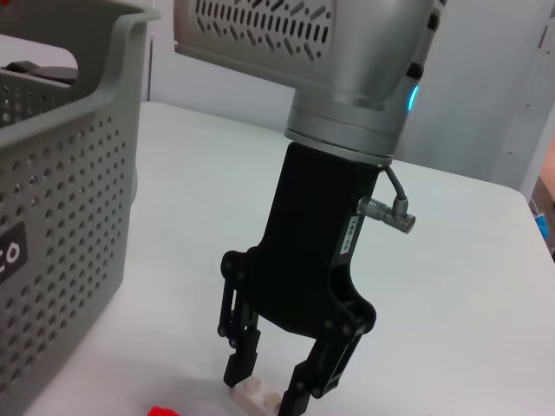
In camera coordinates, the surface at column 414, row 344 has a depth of 38.8 cm.
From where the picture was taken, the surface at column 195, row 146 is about 71.7 cm away.
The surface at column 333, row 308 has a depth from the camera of 24.3 cm.
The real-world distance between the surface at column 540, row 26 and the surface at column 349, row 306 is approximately 89.5 cm.
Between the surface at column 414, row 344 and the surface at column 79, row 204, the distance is 25.3 cm.
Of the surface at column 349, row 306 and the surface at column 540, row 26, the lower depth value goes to the surface at column 349, row 306.
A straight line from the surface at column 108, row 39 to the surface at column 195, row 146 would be 36.5 cm long.
